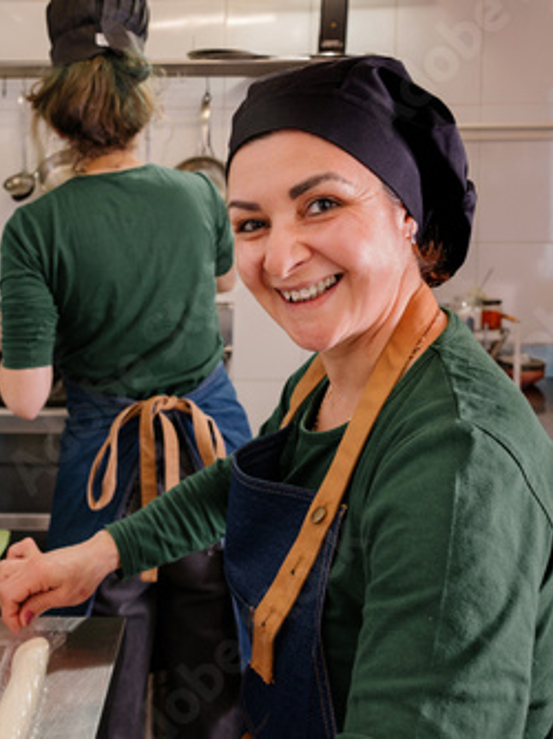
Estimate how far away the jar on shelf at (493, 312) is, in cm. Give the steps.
Edges: (491, 298), (491, 330)
Physical size: about 9.3 cm
Apparent size = 330 - 298 = 32 px
Focal length: about 910 px
Depth = focal length * physical size / apparent size = 910 * 9.3 / 32 = 264.5 cm
